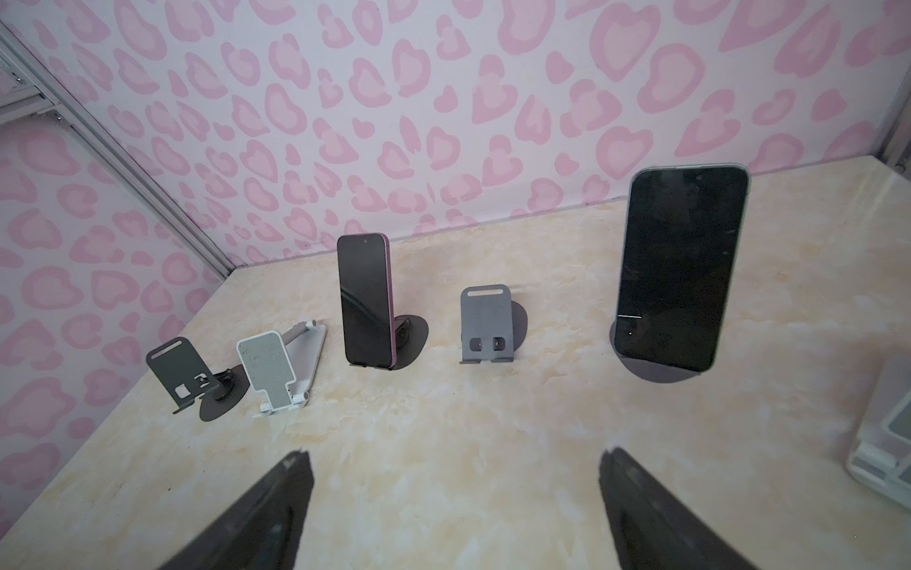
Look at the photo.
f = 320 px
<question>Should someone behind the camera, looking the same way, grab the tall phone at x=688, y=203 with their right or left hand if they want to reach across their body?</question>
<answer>left</answer>
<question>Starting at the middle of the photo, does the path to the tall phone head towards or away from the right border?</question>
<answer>towards</answer>
